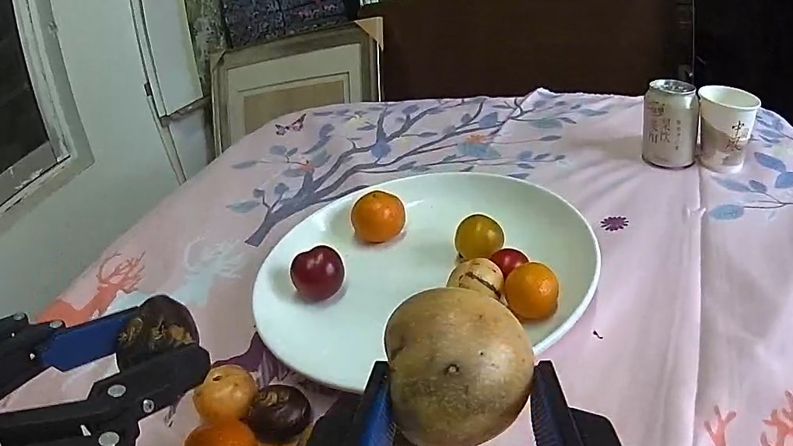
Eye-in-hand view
[request] Down or up in the picture: which way must the small orange near (377, 217) go to end up at the white plate near (335, 340)?
[reply] Down
[request] Does the small orange near (377, 217) have a width below 18 millimeters?
[reply] No
[request] The spot occupied by the white plate near (335, 340) is where the pink patterned cloth near (754, 336) needs to end up; what move in the camera's left/right, up/down and forward/back directions gets it there? [millimetres]
[reply] Left: 286 millimeters; down: 5 millimeters; forward: 46 millimeters
